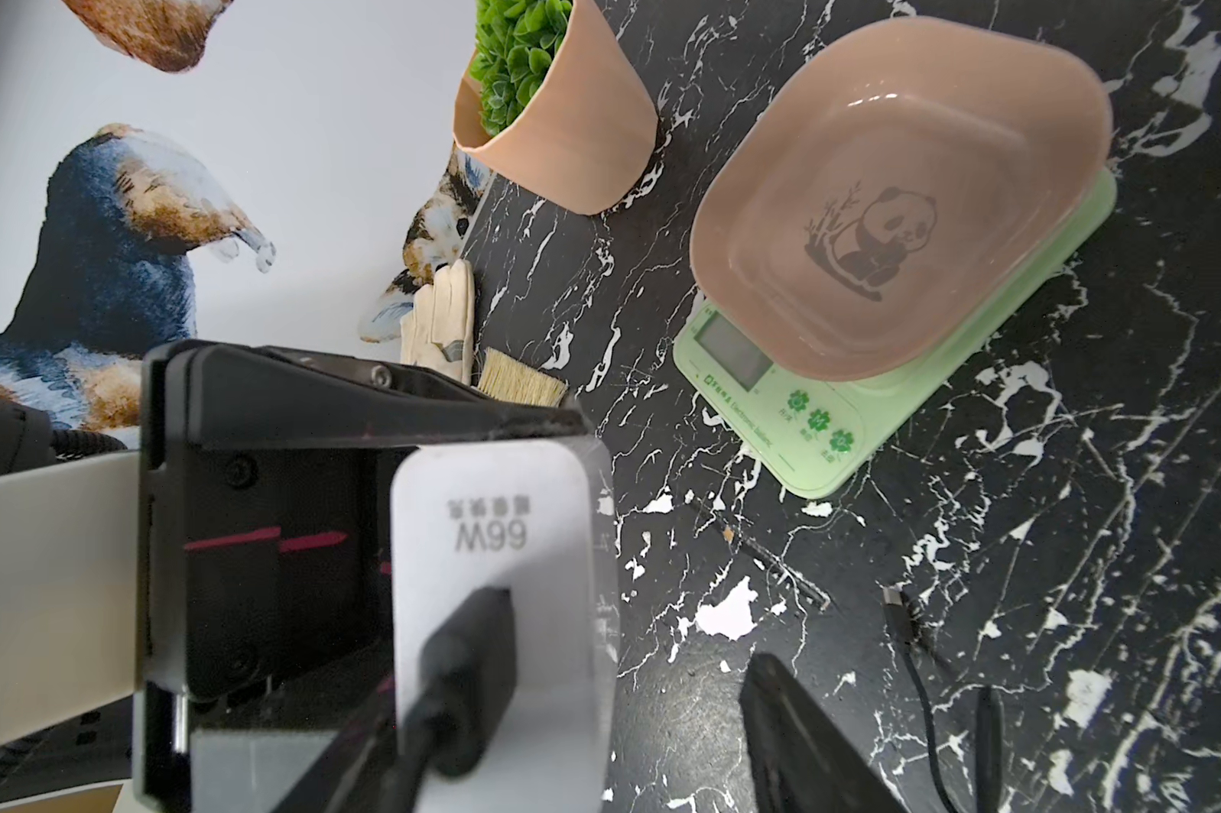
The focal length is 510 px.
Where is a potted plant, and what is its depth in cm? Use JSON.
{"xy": [553, 106], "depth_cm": 34.0}
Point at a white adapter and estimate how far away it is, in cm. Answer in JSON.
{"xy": [501, 510], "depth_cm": 6.9}
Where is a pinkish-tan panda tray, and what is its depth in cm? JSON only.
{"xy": [920, 157], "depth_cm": 24.4}
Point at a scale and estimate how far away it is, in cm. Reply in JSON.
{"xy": [813, 428], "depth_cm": 26.4}
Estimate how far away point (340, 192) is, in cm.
57.8
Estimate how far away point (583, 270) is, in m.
0.449
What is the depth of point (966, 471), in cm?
23.4
